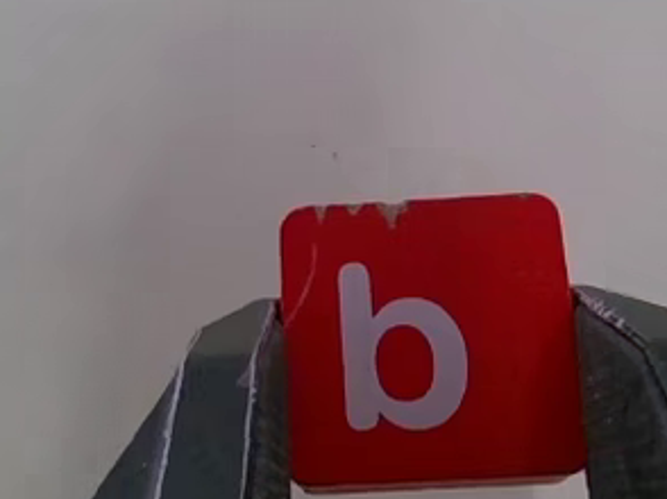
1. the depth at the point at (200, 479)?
Approx. 6.7 cm.
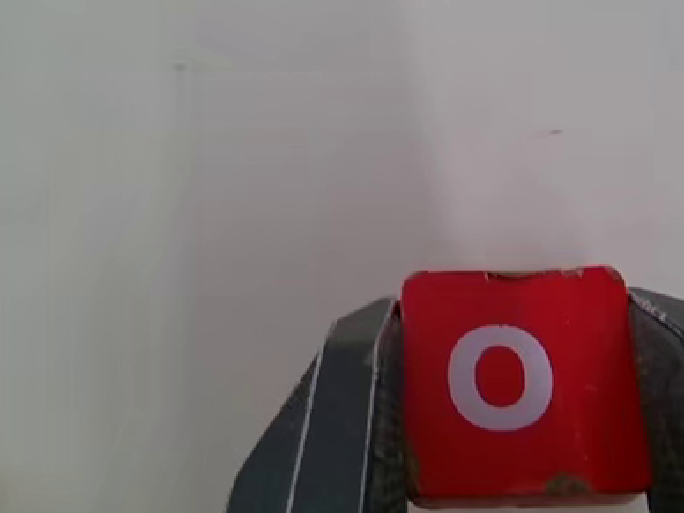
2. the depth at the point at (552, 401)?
Approx. 8.6 cm.
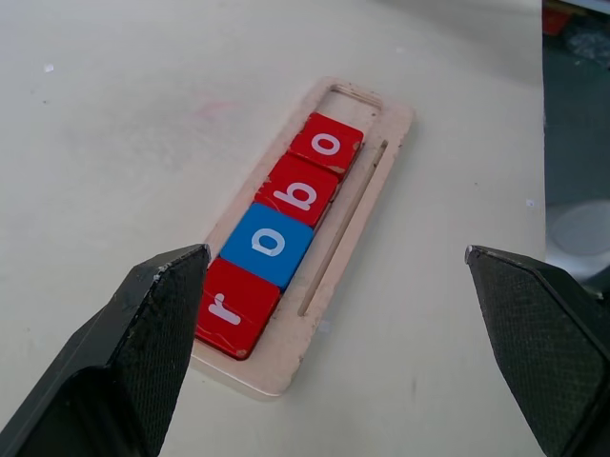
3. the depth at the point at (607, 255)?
Approx. 31.4 cm.
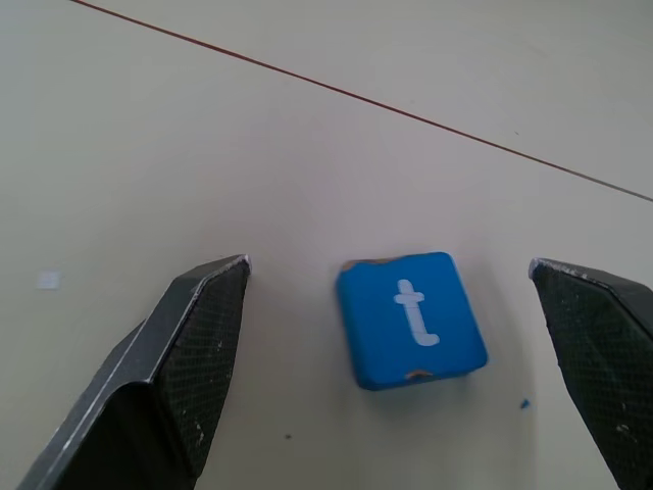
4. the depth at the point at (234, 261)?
Approx. 9.4 cm.
